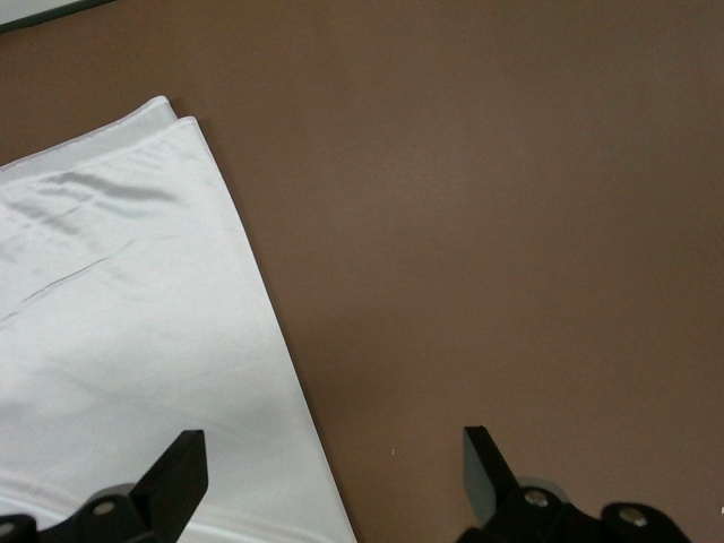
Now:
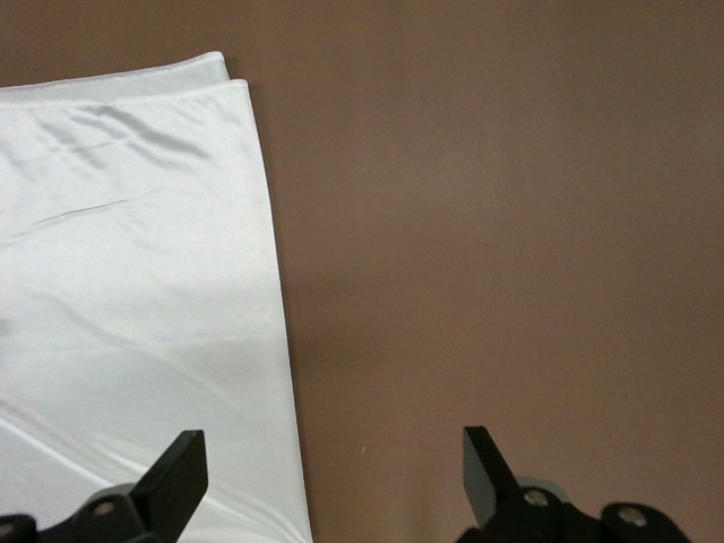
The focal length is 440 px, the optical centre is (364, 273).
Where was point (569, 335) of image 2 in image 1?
[569, 288]
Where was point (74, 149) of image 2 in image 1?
[45, 221]
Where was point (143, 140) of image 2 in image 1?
[108, 197]
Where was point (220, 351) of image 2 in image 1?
[227, 385]
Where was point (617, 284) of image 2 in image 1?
[603, 226]
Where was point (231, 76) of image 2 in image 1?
[178, 116]
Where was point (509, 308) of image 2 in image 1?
[503, 275]
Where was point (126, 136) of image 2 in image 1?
[91, 197]
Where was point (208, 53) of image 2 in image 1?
[153, 99]
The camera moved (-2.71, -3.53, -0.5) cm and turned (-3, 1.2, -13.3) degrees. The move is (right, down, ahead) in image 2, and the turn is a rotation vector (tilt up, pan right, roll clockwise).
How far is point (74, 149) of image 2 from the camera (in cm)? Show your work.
Match in image 1: (45, 221)
Lens distortion: small
With the camera's turn undone = (45, 221) rotated by (3, -1.2, 13.3) degrees = (51, 121)
Shift in y = 121 - 149 = -28 px
Pixels from centre = 121 - 273 = -152 px
Depth = (focal length · move down - pixels from centre · move ahead) / shift = (440 · (-3.53) - (-152) · (-0.5)) / (-28) = (-1553.2 - 76) / (-28) = -1629.2 / (-28) = 58.2 cm
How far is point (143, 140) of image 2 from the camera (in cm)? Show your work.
Match in image 1: (108, 197)
Lens distortion: small
With the camera's turn undone = (108, 197) rotated by (3, -1.2, 13.3) degrees = (120, 112)
Shift in y = 112 - 140 = -28 px
Pixels from centre = 112 - 273 = -161 px
Depth = (focal length · move down - pixels from centre · move ahead) / shift = (440 · (-3.53) - (-161) · (-0.5)) / (-28) = (-1553.2 - 80.5) / (-28) = -1633.7 / (-28) = 58.3 cm
